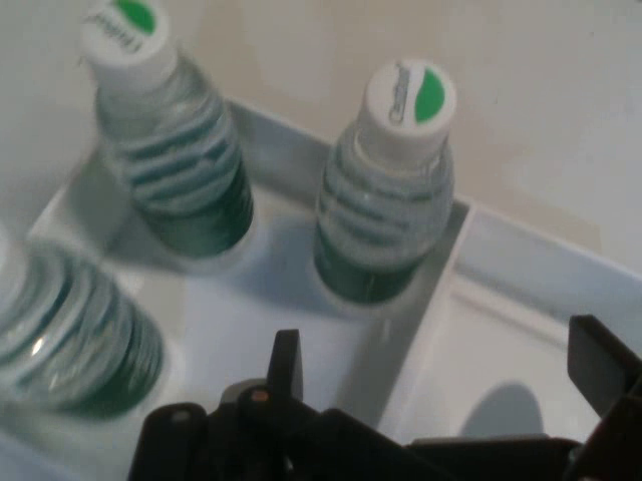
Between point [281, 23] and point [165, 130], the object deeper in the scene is point [281, 23].
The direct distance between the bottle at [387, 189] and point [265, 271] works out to one hundred sixty millimetres.
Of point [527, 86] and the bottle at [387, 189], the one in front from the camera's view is the bottle at [387, 189].
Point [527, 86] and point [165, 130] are two hundred ninety-seven millimetres apart.
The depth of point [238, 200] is three hundred fourteen millimetres.
